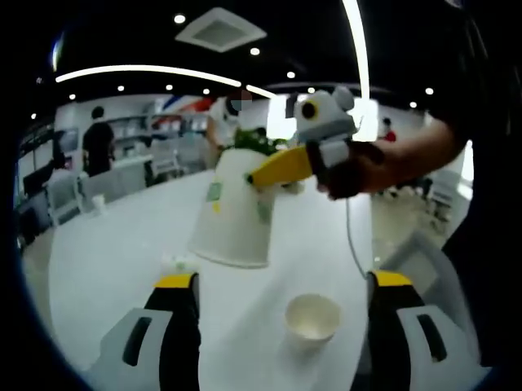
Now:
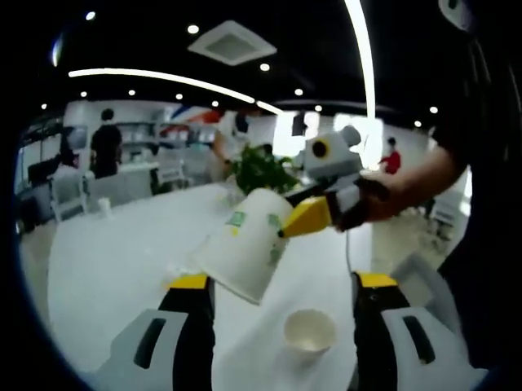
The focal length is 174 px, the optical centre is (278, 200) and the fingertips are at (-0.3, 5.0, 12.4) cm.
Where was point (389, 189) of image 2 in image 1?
[384, 153]
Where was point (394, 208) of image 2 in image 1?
[390, 177]
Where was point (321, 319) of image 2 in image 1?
[326, 304]
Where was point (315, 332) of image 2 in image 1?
[319, 317]
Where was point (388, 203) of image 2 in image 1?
[383, 168]
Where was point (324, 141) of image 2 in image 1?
[313, 102]
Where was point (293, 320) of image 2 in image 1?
[295, 305]
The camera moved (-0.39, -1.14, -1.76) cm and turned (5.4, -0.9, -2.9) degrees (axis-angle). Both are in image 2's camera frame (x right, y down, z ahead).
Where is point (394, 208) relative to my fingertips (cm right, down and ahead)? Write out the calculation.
In image 1: (390, 177)
Lens distortion: too large to triangulate
Depth ≈ 23.2 cm
Right of the camera ≈ 18.3 cm
Down from the camera ≈ 1.4 cm
Offset = (right, down, depth) - fingertips = (18.3, 1.4, 23.2) - (-0.3, 5.0, 12.4) = (18.6, -3.6, 10.8) cm
Between the fingers? no
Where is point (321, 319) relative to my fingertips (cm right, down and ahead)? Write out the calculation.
In image 1: (326, 304)
Lens distortion: too large to triangulate
Depth ≈ 20.0 cm
Right of the camera ≈ 6.1 cm
Down from the camera ≈ 17.1 cm
Offset = (right, down, depth) - fingertips = (6.1, 17.1, 20.0) - (-0.3, 5.0, 12.4) = (6.4, 12.1, 7.6) cm
Between the fingers? no
